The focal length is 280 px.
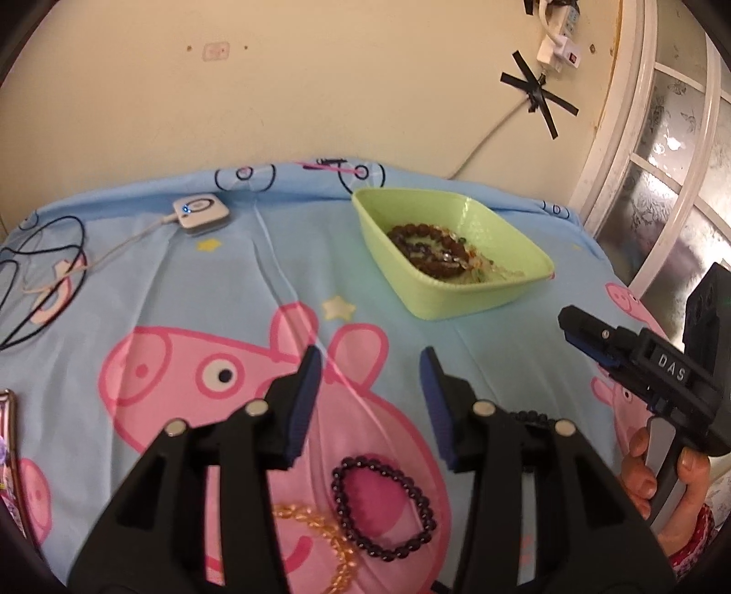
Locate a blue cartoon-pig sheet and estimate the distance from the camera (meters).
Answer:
[192, 283], 0.213 meters

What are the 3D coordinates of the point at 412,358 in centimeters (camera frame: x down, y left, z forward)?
(4.9, -3.1, 19.9)

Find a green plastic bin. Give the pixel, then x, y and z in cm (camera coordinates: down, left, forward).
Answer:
[462, 297], at (0.5, -6.9, 20.2)

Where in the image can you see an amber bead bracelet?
(320,535)

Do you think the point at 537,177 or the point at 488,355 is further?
the point at 537,177

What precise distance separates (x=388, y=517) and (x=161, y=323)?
20.6cm

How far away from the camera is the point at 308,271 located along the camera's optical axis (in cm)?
25.2

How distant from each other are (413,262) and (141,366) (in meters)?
0.252

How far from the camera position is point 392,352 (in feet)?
0.657

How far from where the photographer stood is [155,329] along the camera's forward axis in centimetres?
17.0

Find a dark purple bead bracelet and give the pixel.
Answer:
(383, 510)

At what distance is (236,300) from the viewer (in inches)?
8.30

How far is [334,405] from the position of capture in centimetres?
16.2

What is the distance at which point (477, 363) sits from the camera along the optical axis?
204 millimetres

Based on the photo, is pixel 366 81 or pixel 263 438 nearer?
pixel 263 438

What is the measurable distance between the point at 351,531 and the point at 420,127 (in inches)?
18.01

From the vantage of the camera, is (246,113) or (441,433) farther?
(246,113)

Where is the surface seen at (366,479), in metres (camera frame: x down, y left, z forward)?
(0.104, 0.001, 0.130)

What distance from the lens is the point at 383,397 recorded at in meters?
0.172

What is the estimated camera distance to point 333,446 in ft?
0.466

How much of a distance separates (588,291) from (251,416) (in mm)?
439
